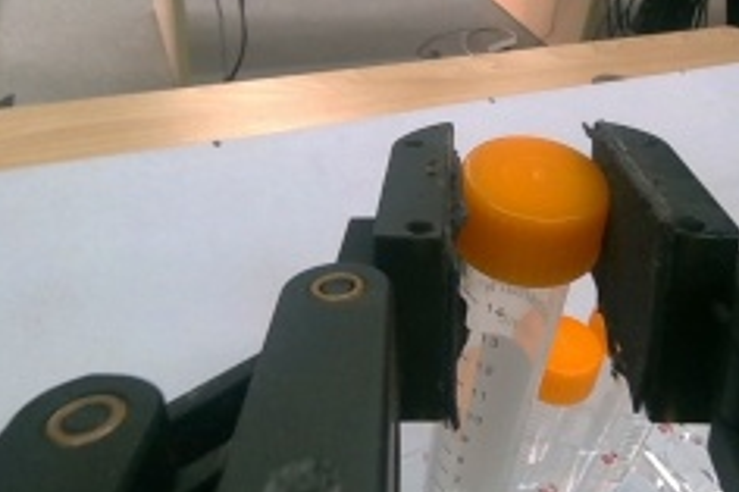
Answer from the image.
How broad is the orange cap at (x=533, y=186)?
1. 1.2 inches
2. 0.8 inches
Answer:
2
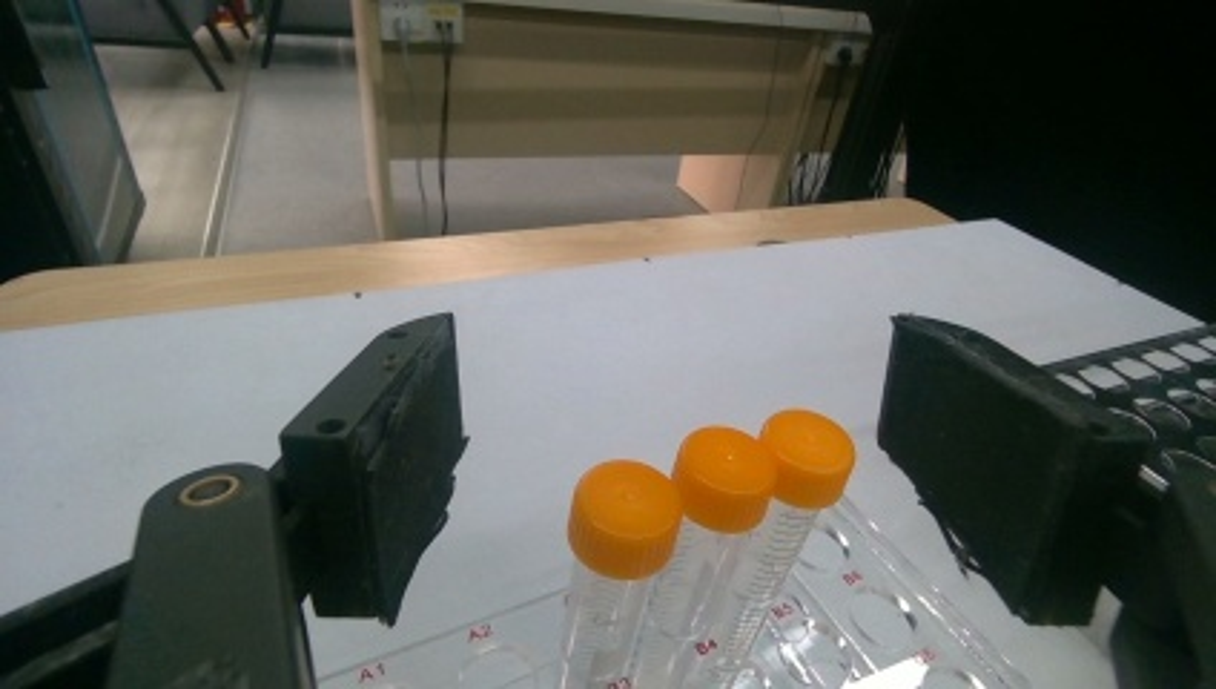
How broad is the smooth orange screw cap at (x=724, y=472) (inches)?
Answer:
0.8 inches
